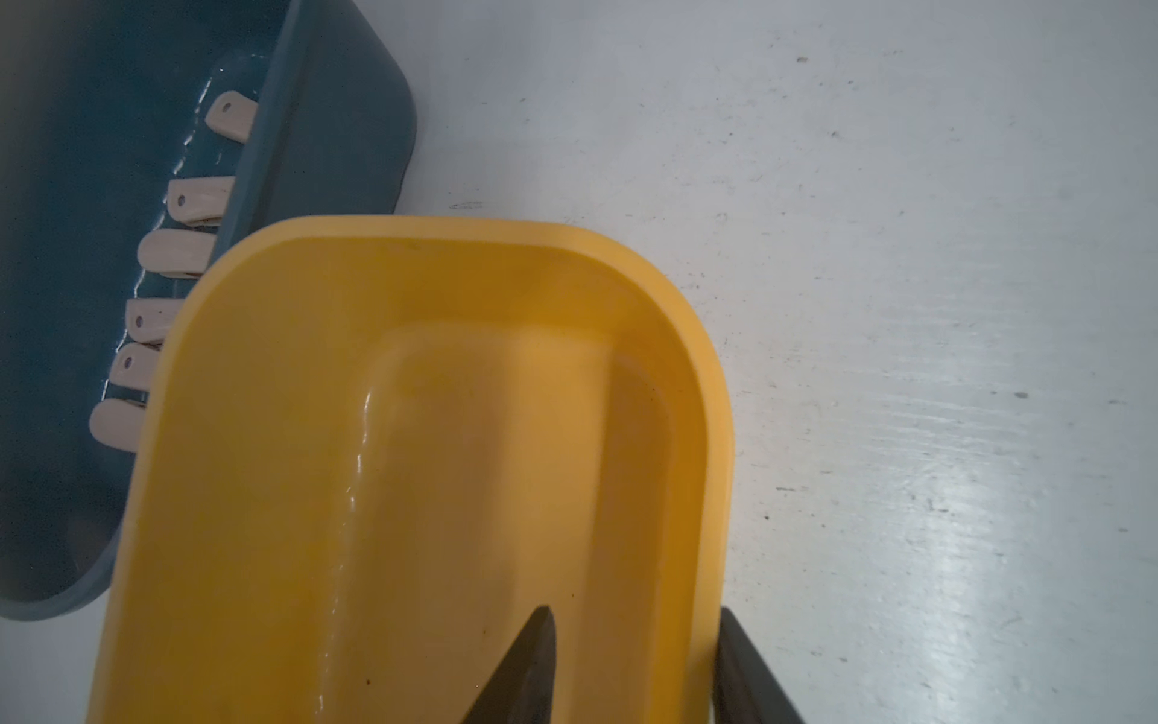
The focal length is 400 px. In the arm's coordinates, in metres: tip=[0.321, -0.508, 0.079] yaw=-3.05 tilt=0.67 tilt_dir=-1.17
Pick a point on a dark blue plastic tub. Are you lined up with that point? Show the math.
Dark blue plastic tub: at (142, 79)
Spot straight below the gripper: (646, 565)
Gap right in the image ≈ -0.239 m
Gap up in the image ≈ 0.208 m
Image right, in the arm's axes = (cos(yaw), sin(yaw)) = (cos(-3.05), sin(-3.05)) = (-0.996, -0.091)
Image up, in the arm's axes = (-sin(yaw), cos(yaw)) = (0.091, -0.996)
Move = gap right × image right + gap up × image up = -0.239 × (-0.996, -0.091) + 0.208 × (0.091, -0.996) = (0.257, -0.185) m
Goal = tip + move = (0.321, -0.508) + (0.257, -0.185) = (0.578, -0.693) m
Length of the move = √(0.257² + (-0.185)²) = 0.317 m
Lined up (within 0.02 m)? 0.317 ≥ 0.02, so no
